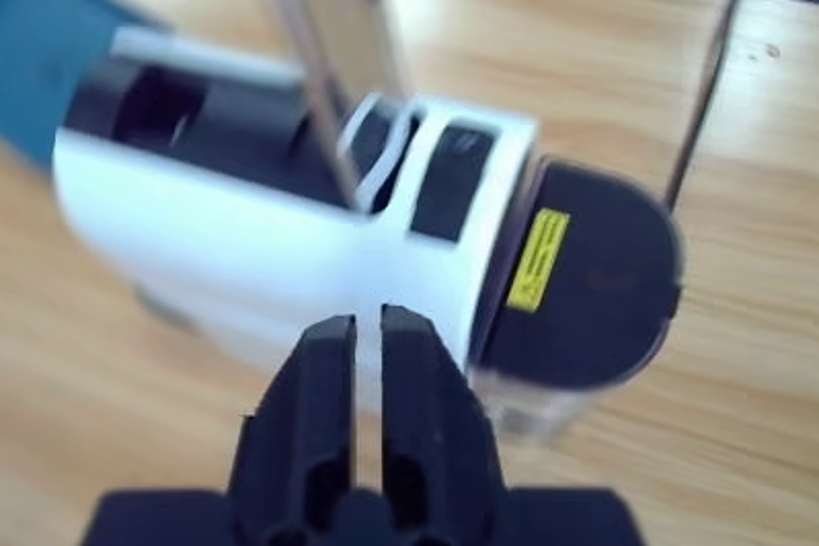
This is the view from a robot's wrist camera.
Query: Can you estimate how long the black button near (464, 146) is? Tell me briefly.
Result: Around 43 millimeters long.
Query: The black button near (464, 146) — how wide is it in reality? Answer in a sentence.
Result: I'd say 18 millimeters.
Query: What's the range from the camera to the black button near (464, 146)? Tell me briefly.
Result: Close to 219 millimeters.
